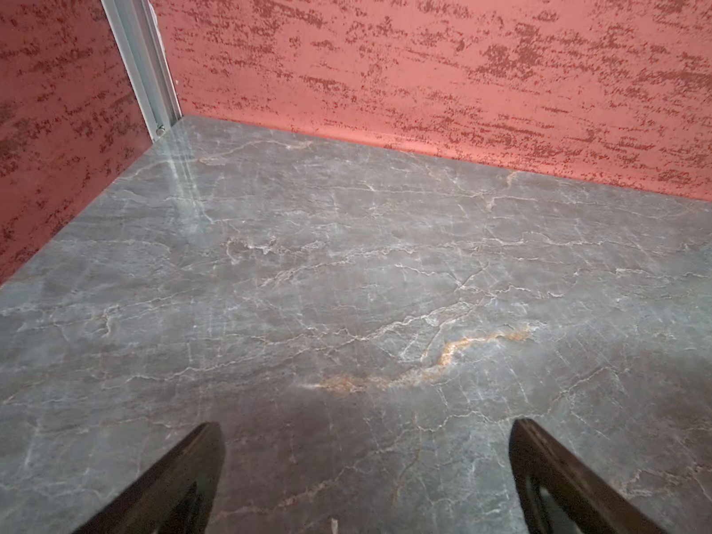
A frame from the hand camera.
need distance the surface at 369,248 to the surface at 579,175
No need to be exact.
38 cm.
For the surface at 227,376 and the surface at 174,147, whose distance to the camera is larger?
The surface at 174,147.
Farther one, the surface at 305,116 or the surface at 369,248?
The surface at 305,116.
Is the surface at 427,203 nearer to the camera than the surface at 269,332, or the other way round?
The surface at 269,332.
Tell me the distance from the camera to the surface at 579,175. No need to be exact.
44 cm.
